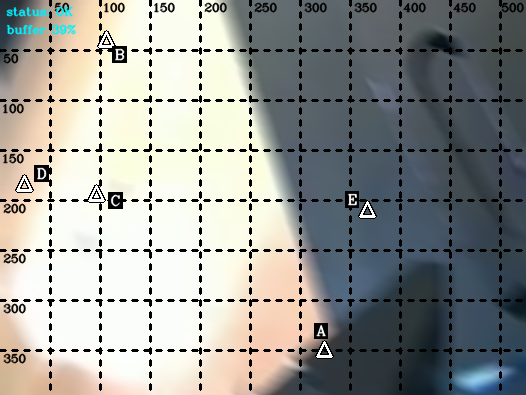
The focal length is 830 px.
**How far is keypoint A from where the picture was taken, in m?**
0.079 meters

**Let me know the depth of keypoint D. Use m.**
0.285 meters

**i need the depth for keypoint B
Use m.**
0.253 meters

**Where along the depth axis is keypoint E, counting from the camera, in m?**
0.154 meters

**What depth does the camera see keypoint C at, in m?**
0.248 meters

